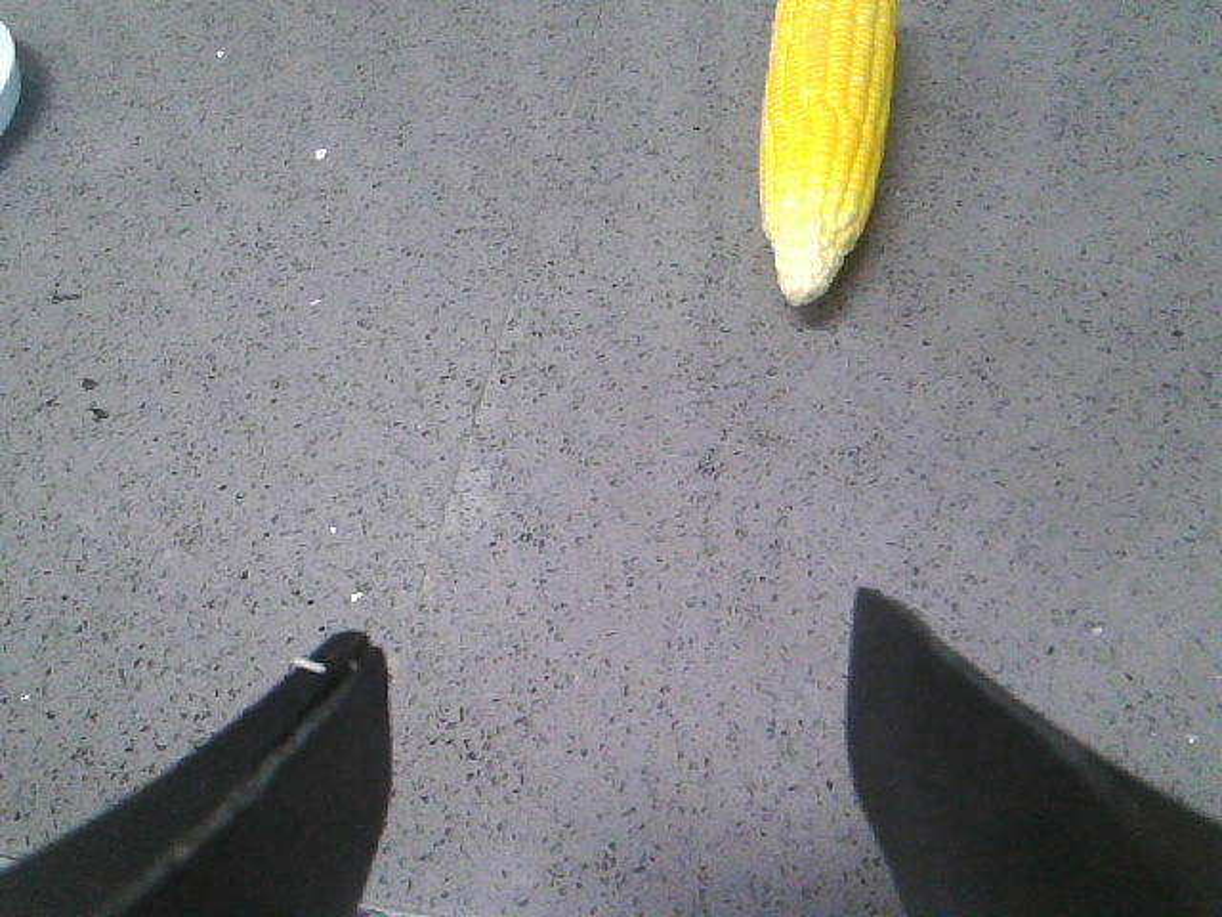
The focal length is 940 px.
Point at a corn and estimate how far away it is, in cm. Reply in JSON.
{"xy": [833, 46], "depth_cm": 36.6}
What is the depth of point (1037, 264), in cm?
35.2
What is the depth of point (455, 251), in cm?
38.4
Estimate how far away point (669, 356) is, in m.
0.344
